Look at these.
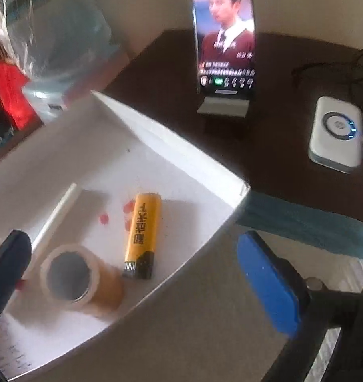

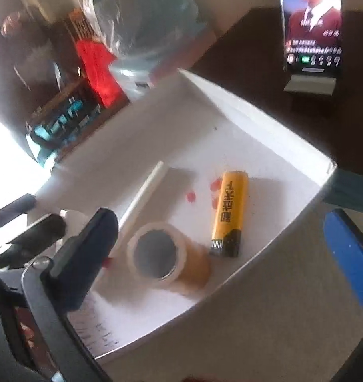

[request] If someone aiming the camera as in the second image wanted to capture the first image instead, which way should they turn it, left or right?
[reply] right
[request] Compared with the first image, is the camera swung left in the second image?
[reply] yes
